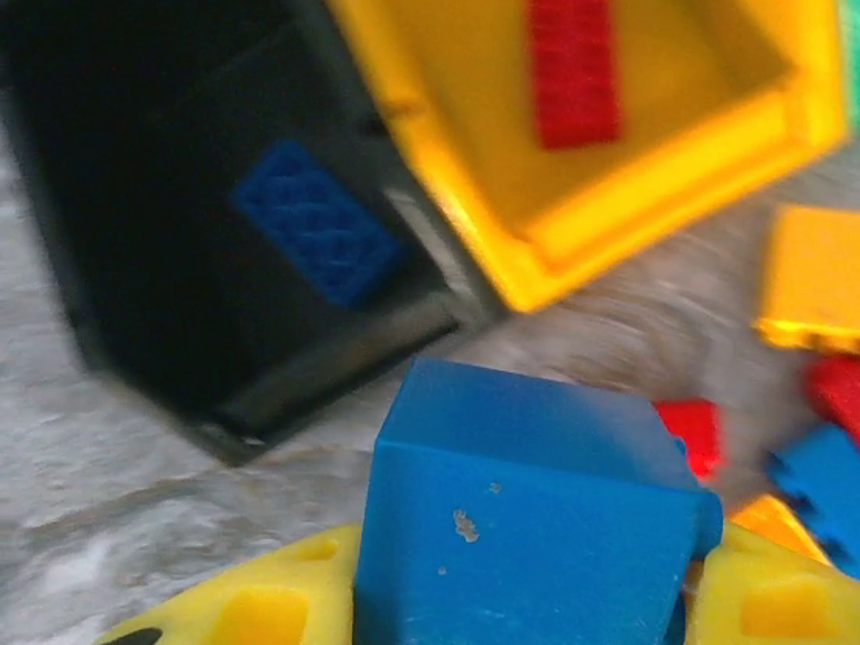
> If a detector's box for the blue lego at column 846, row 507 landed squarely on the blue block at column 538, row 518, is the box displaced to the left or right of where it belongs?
Left
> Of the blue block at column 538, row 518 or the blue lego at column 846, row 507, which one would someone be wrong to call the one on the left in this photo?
The blue lego
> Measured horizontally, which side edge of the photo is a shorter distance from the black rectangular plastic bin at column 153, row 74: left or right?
Left
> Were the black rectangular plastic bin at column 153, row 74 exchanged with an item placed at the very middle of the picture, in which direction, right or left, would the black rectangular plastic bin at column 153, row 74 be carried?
Right
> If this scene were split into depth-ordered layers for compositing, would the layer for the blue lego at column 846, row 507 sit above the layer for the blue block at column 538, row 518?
No
